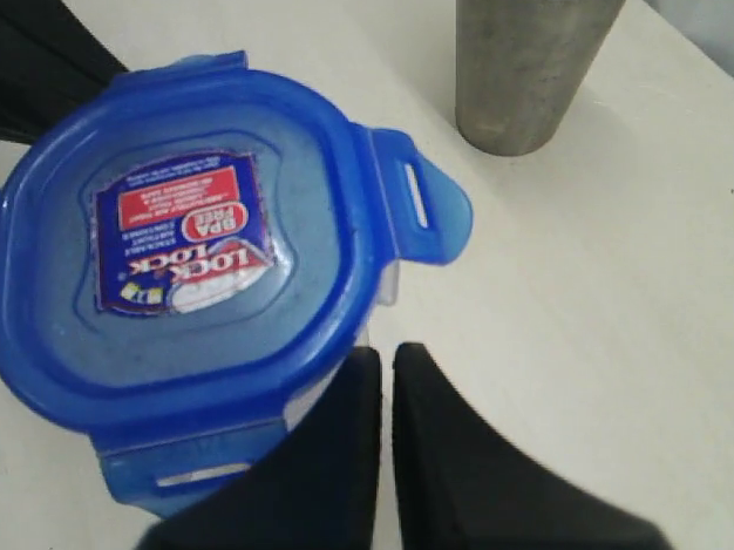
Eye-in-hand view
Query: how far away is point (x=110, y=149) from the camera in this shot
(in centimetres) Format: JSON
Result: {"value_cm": 12.9}
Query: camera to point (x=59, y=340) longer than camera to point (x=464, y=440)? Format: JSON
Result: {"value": true}
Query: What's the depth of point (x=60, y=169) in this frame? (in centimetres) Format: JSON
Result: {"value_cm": 12.9}
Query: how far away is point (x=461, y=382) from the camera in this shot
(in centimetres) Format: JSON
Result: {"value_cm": 29.0}
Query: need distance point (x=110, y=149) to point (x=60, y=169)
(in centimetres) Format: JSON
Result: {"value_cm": 1.2}
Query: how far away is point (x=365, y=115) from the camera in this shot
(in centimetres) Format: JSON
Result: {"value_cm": 36.8}
